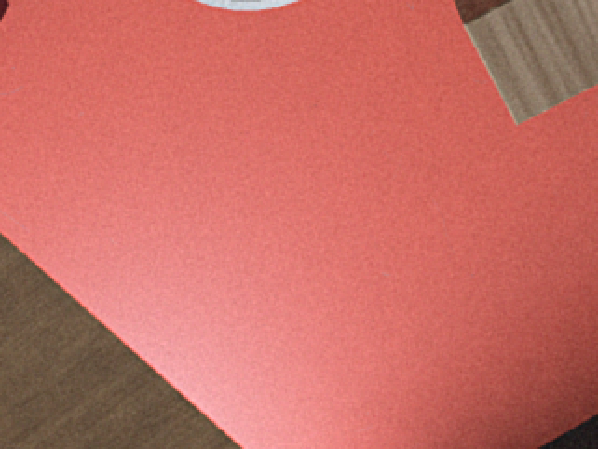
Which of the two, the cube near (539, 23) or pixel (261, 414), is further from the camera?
Pixel (261, 414) is deeper.
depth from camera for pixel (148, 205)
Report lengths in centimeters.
Somewhere near 51.6 centimeters.
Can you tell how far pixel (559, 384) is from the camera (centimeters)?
I'd estimate 57.3 centimeters.
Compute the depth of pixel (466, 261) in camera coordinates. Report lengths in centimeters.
About 53.5 centimeters from the camera.
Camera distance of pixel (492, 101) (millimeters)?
Looks like 494 millimeters.
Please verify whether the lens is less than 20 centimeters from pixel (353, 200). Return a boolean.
False
